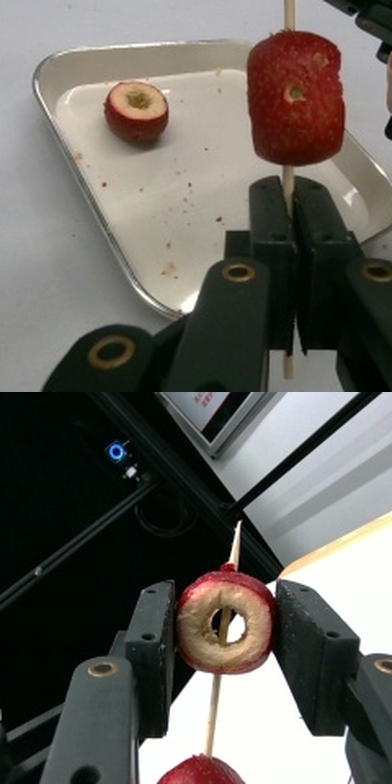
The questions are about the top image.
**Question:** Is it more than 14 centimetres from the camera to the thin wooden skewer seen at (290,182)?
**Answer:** no

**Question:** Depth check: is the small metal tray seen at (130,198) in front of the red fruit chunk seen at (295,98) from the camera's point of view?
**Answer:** no

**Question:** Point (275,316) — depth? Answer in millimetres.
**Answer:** around 76 millimetres

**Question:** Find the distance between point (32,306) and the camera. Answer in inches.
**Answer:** around 5.6 inches

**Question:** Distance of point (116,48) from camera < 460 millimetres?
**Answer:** yes

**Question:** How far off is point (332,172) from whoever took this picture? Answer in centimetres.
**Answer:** around 22.2 centimetres

